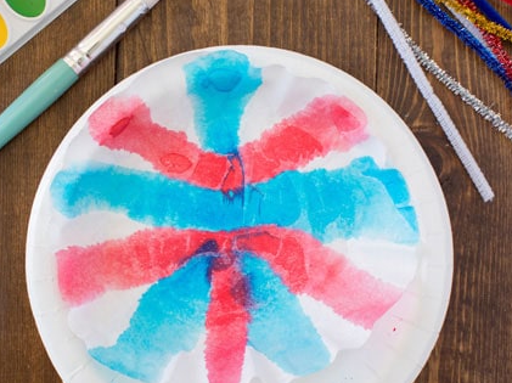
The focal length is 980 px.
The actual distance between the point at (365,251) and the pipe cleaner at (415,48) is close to 12.1 centimetres.
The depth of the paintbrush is 51.4 centimetres.
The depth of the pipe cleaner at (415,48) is 53.0 centimetres.
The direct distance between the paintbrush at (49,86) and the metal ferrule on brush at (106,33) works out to 4.1 centimetres.
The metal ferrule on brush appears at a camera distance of 51.5 centimetres.
